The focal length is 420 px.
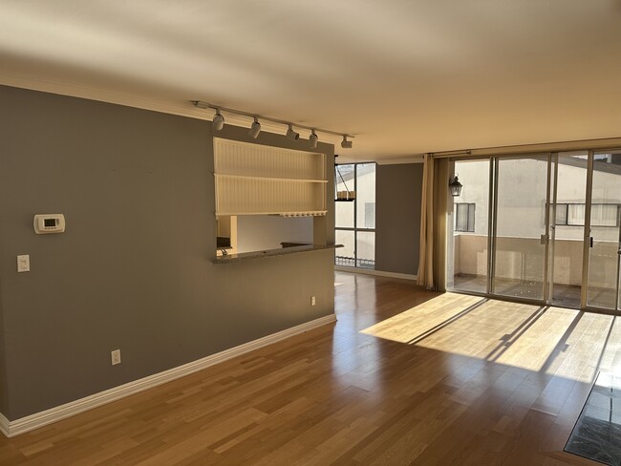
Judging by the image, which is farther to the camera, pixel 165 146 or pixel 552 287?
pixel 552 287

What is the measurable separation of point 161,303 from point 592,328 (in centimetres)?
504

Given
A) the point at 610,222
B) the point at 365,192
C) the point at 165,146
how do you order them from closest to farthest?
the point at 165,146 < the point at 610,222 < the point at 365,192

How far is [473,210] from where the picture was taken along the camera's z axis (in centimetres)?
712

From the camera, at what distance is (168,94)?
317 cm

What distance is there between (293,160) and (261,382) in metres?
2.51

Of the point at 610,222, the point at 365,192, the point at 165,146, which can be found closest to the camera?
the point at 165,146

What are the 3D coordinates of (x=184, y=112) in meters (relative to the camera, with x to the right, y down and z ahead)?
(-1.09, -1.05, 3.68)

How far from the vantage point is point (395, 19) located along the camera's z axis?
6.29 ft

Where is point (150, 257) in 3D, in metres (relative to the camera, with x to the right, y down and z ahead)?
(-1.34, 0.20, 3.53)

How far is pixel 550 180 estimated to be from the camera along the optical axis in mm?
6289

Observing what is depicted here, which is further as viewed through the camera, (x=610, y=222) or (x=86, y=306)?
(x=610, y=222)

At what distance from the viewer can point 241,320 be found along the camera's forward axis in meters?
4.33

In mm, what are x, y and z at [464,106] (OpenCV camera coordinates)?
(1322, -1084, 3621)

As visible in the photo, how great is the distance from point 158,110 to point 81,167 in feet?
2.63

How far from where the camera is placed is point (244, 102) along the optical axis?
11.4 feet

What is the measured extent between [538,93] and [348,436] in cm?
284

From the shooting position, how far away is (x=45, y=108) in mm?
2893

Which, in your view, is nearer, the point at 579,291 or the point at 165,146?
the point at 165,146

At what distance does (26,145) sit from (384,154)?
5.58m

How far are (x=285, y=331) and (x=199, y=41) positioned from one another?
3.41 meters

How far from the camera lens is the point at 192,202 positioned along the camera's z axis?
3.83m

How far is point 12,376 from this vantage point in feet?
9.26
